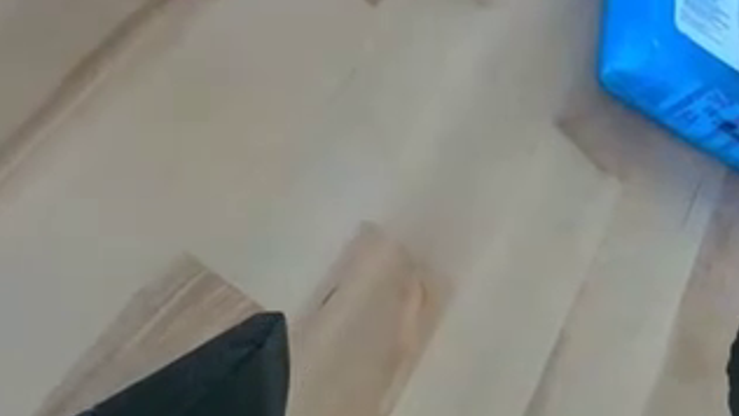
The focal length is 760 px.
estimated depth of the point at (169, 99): 26.1cm
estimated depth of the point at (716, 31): 32.8cm
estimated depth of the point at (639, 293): 30.8cm
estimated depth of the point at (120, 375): 22.7cm
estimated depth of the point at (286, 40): 28.6cm
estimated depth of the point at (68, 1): 26.0cm
